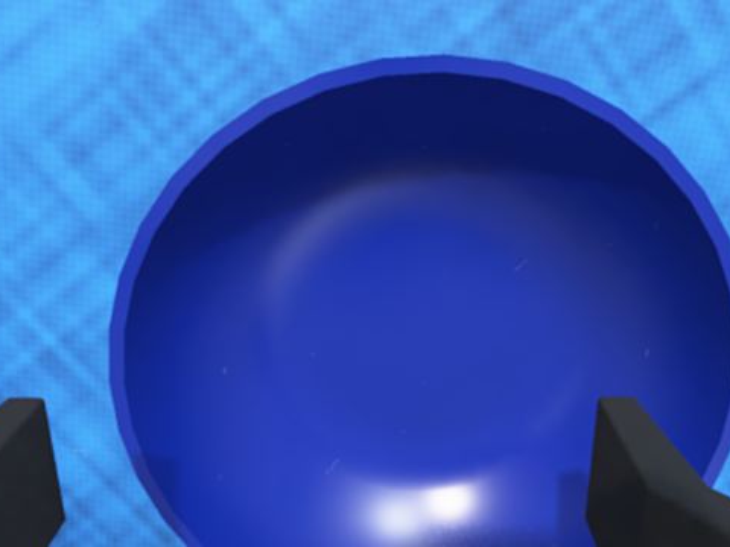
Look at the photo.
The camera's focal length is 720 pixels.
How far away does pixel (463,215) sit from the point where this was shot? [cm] 16.6 cm
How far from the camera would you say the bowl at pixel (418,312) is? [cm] 17.4 cm
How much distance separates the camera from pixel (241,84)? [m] 0.164 m
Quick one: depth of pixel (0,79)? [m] 0.166 m
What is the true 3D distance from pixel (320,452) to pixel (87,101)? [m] 0.100 m
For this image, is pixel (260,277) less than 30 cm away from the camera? yep
